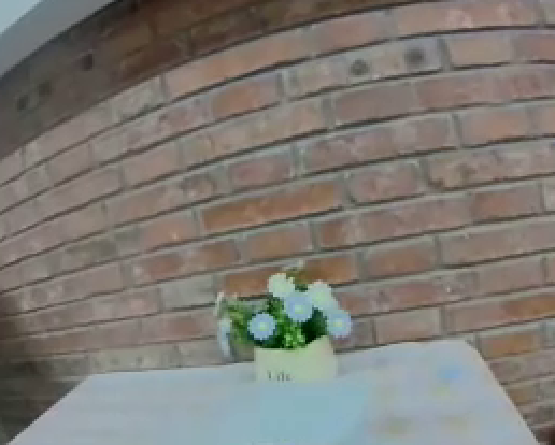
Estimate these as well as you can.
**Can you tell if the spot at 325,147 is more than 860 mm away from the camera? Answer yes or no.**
no

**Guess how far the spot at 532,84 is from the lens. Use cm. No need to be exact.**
Looks like 42 cm.

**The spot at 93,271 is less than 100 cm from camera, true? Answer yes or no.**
yes

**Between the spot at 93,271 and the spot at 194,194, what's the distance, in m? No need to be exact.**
Approximately 0.28 m.

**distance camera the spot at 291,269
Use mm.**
522 mm, roughly.

